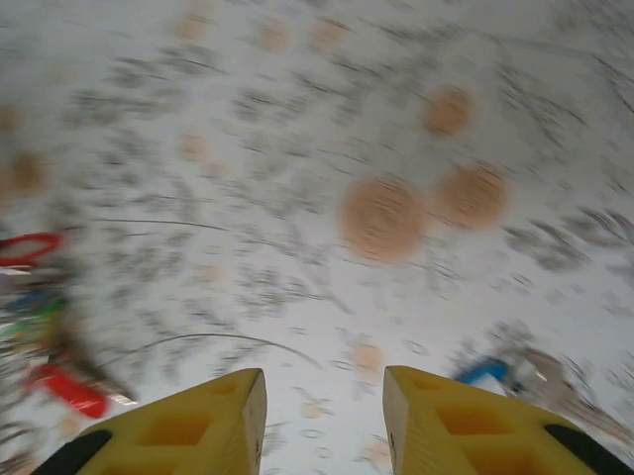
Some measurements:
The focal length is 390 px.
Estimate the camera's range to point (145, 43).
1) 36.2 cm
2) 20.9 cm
2
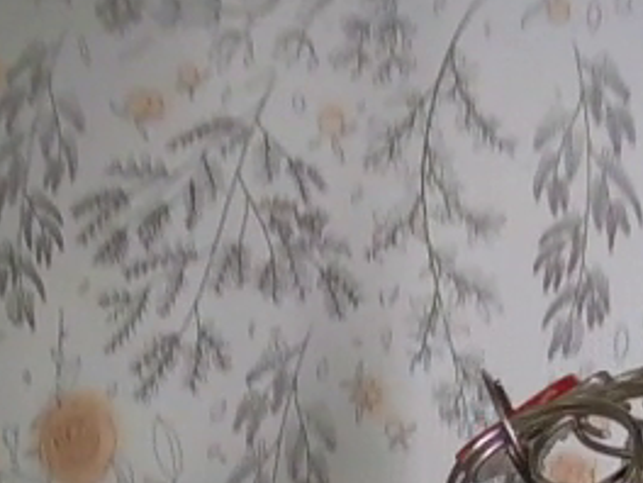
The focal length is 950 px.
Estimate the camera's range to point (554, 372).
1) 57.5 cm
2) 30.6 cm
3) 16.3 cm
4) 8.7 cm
2
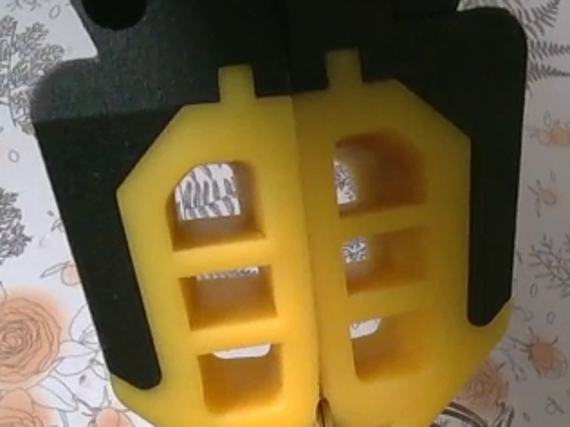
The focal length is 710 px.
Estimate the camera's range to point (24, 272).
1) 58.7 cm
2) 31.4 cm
2
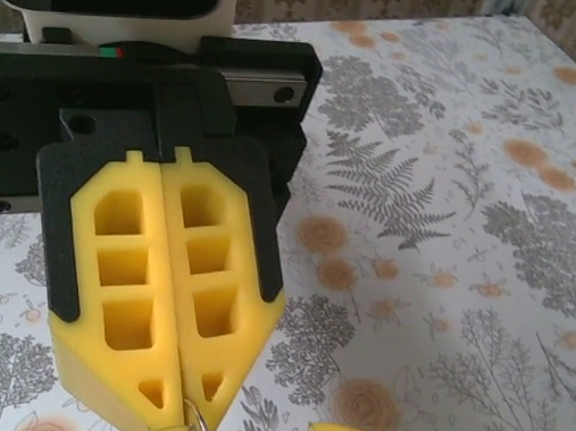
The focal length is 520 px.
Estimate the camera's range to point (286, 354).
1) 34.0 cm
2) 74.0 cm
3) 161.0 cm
1
